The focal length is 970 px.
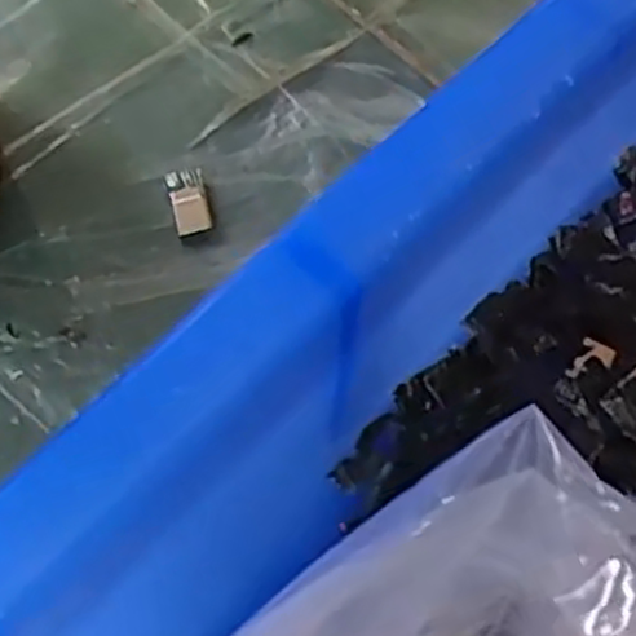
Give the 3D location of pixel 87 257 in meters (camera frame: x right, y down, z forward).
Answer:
(-0.050, -0.013, 0.208)

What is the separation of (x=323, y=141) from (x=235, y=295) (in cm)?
10.2

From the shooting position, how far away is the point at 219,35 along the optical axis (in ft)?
0.77

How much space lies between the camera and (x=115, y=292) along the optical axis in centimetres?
20.2

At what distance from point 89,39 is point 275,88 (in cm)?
4.8

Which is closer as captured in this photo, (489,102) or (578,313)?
(489,102)

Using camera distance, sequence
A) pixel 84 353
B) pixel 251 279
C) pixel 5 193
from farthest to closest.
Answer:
pixel 5 193 → pixel 84 353 → pixel 251 279

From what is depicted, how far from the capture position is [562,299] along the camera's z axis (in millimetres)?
206

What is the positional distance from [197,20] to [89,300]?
0.263 ft

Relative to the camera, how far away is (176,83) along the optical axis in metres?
0.23

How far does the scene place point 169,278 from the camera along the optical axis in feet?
0.67

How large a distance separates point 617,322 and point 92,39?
5.46 inches

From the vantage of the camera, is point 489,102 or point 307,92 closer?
point 489,102

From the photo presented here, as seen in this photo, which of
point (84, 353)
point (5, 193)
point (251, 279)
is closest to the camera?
point (251, 279)

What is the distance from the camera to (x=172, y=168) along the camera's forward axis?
0.721ft

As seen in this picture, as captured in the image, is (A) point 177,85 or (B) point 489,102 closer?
(B) point 489,102

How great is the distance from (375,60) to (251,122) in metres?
0.04

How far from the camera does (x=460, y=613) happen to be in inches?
5.40

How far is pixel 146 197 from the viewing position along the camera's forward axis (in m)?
0.22

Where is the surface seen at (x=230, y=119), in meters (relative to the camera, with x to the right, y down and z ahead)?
(-0.020, -0.046, 0.225)

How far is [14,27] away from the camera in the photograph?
233mm

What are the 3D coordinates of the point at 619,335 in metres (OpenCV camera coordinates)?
(0.061, 0.003, 0.201)

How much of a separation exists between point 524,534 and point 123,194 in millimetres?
120
